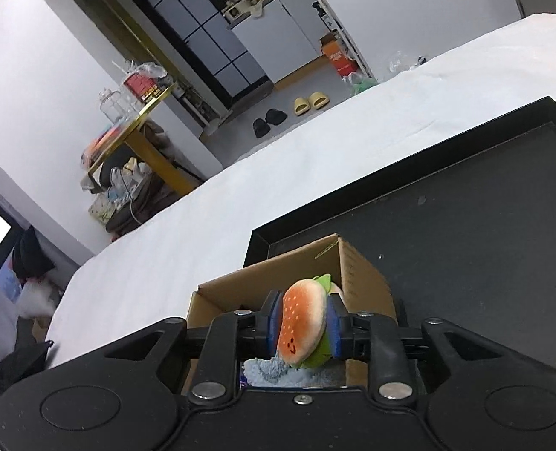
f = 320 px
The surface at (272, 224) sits 41 cm from the camera.
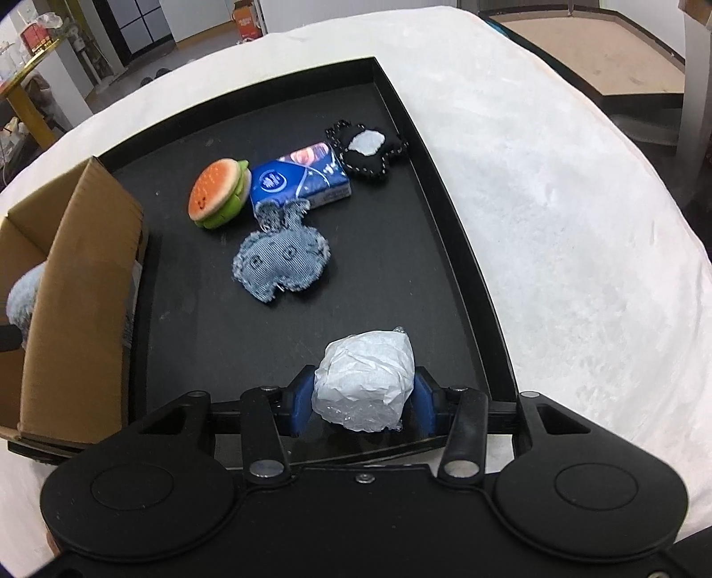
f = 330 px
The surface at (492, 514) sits 4 cm from the camera.
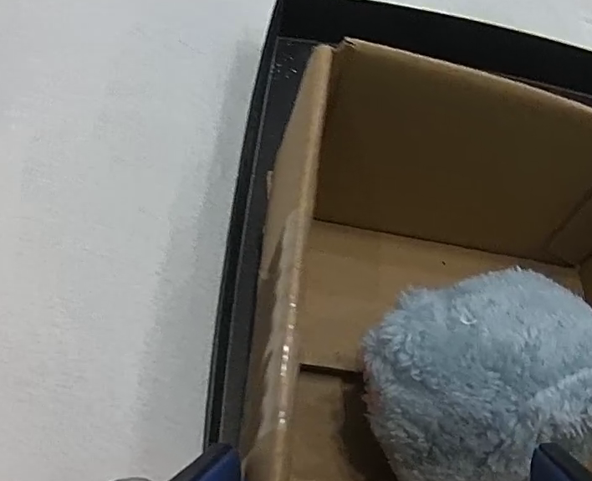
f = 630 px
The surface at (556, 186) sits 23 cm from the camera.
